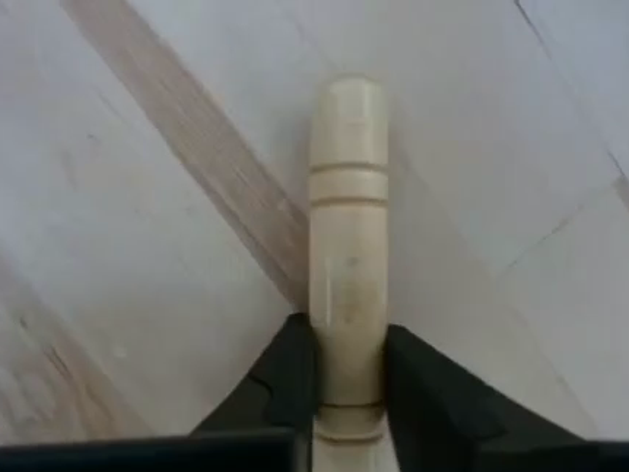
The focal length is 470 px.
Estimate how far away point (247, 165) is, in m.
0.109
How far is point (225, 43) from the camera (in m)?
0.108
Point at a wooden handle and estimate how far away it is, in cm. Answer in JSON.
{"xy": [349, 195], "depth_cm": 9.6}
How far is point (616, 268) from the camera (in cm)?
12.4
